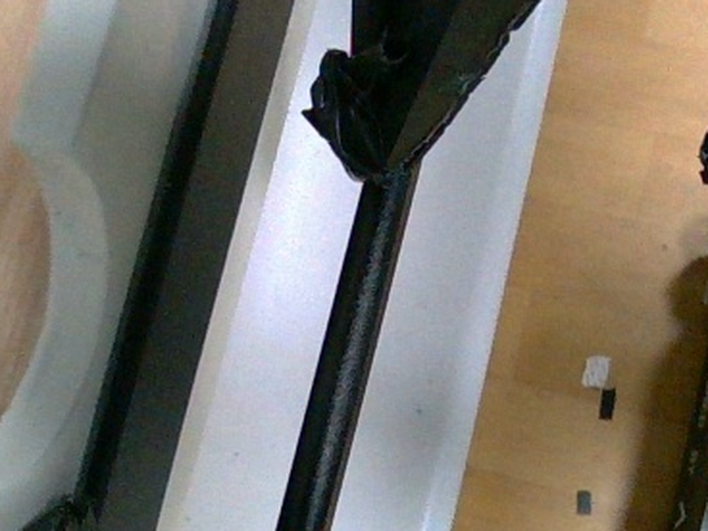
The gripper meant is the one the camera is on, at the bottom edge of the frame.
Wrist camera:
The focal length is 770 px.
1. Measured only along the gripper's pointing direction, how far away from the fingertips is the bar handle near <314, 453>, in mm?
The bar handle near <314, 453>: 15 mm.
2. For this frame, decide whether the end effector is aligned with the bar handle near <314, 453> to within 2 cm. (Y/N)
Y
